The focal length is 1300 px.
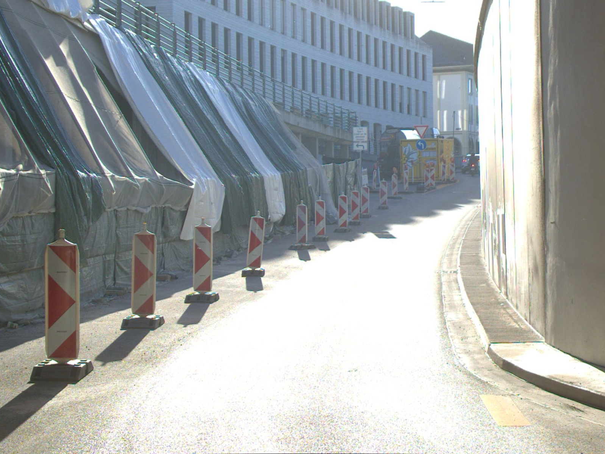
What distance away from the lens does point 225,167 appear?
31.0 metres

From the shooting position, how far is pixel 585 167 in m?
12.0

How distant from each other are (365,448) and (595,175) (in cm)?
437

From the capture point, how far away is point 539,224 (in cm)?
1537

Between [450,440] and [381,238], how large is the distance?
3030cm

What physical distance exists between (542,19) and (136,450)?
797cm

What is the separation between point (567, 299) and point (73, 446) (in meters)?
5.95

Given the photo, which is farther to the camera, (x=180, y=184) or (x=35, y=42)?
(x=180, y=184)

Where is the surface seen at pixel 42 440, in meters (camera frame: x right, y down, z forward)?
(-1.71, 1.40, 8.56)

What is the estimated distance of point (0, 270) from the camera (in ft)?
50.9

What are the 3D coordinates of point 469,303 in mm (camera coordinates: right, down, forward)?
(2599, 1192, 20164)

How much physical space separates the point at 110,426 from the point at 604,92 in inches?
207

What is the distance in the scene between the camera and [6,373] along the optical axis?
11910 mm

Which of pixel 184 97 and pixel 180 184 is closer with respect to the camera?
pixel 180 184

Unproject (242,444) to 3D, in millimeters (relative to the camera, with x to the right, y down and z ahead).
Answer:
(-396, 1429, 8590)

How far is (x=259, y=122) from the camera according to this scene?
42089 millimetres

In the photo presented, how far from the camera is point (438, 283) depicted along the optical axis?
24374 mm

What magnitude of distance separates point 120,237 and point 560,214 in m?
10.1

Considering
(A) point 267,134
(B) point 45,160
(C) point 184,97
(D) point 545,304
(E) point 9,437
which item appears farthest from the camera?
(A) point 267,134

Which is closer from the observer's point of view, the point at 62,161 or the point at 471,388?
the point at 471,388

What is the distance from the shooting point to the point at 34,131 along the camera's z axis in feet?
60.0

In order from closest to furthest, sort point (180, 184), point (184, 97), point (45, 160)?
1. point (45, 160)
2. point (180, 184)
3. point (184, 97)

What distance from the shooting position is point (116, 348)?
14.1m
